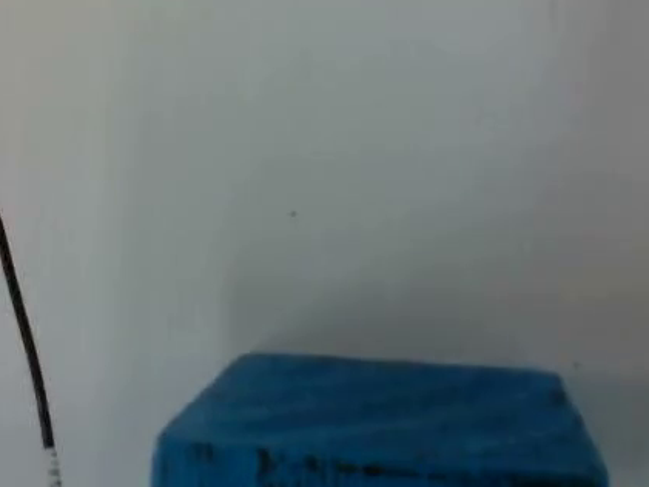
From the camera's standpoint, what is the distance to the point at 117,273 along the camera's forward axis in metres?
0.160

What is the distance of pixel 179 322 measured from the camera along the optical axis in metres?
0.159

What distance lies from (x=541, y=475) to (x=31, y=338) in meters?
0.096

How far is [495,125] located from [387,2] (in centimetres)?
2.5

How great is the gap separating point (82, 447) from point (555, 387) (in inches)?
3.21

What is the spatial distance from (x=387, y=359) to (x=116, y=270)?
49 millimetres

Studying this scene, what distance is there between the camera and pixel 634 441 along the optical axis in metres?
0.149

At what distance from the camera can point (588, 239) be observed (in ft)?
0.486

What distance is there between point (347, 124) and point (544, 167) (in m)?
0.031

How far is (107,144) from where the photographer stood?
158mm

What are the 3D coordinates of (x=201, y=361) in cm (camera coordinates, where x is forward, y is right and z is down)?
(15.9, -2.1, 2.0)

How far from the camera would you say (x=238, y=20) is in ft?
0.504

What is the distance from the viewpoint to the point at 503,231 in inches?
5.90

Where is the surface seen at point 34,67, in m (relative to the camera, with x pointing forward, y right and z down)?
(0.159, -0.049, -0.030)

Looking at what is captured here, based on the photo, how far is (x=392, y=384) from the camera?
0.464ft

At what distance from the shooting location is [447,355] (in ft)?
0.500

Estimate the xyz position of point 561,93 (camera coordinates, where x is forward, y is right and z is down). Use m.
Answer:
(0.147, 0.036, -0.023)
